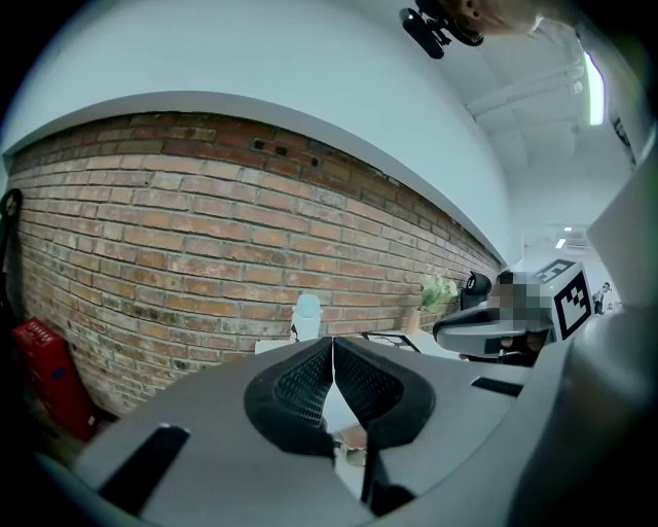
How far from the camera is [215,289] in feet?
1.287

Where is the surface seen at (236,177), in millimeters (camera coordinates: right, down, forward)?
(-279, -255, 390)

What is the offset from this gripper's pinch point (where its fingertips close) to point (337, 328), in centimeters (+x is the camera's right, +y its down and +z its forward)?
(2.1, 19.9, 45.6)

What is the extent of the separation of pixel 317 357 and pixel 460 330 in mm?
149

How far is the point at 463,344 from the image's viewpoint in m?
0.121

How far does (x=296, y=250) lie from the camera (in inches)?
19.05

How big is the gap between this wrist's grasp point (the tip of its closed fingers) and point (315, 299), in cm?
33.1

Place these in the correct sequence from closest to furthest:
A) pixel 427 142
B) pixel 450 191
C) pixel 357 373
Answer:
pixel 357 373, pixel 427 142, pixel 450 191

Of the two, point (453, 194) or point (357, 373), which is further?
point (453, 194)

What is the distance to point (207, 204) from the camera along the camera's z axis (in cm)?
36.4

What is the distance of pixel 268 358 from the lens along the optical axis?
0.233 ft

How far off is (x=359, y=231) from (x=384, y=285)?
0.259 metres

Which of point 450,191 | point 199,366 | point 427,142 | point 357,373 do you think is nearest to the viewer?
point 357,373

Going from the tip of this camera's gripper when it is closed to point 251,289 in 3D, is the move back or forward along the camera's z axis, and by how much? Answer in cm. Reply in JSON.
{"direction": "forward", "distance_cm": 32.5}

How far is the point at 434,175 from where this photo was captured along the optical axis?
0.533 meters

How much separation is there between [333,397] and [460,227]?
126.2cm

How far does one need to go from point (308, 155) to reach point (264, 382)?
59.2 centimetres

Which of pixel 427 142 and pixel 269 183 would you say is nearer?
pixel 269 183

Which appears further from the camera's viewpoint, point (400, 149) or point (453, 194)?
point (453, 194)

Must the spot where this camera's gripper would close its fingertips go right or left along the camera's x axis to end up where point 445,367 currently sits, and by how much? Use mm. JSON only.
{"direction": "right", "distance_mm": 42}

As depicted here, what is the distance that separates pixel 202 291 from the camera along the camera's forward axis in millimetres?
376

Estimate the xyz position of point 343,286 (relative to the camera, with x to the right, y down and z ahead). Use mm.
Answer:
(50, 88, 562)

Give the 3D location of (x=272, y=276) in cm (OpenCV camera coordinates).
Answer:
(-17.6, 4.2, 45.9)

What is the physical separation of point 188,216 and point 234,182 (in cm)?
16.8

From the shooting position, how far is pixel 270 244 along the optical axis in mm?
450

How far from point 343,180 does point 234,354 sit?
0.714 metres

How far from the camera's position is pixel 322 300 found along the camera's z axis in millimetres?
532
